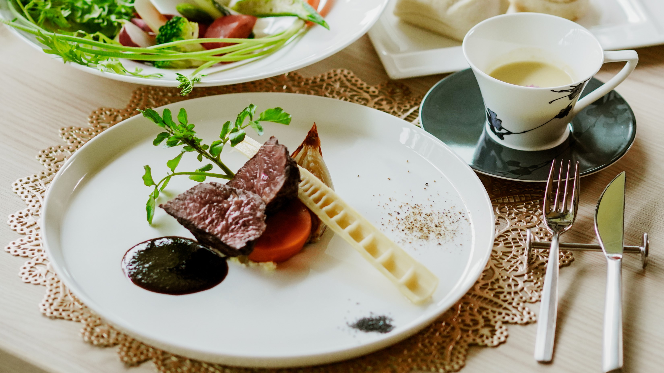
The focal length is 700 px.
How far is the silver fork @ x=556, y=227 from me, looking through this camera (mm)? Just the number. 450
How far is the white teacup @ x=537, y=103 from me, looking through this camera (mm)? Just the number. 479
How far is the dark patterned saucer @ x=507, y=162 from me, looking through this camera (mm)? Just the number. 500
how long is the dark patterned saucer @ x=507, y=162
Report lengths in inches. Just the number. 6.2
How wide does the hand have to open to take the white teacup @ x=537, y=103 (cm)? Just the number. 9.9
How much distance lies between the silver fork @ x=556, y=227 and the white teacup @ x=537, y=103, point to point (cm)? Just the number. 8.8
